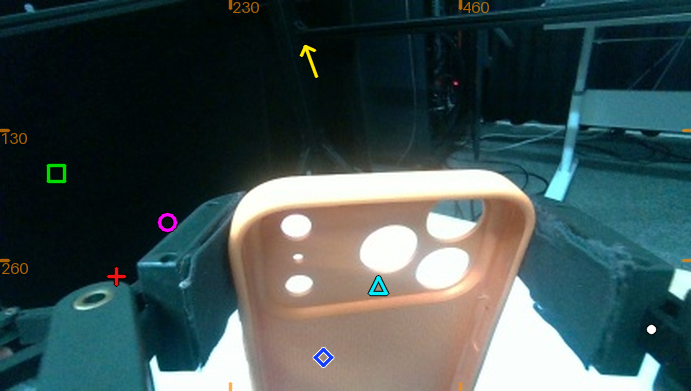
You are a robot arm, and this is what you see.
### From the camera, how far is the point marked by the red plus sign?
About 106.2cm

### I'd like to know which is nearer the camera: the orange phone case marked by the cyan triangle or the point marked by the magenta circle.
The orange phone case marked by the cyan triangle

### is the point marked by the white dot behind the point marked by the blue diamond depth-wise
No

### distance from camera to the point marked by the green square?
About 88.4cm

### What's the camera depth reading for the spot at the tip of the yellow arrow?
About 143.4cm

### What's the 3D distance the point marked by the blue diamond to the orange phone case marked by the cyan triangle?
About 2.7cm

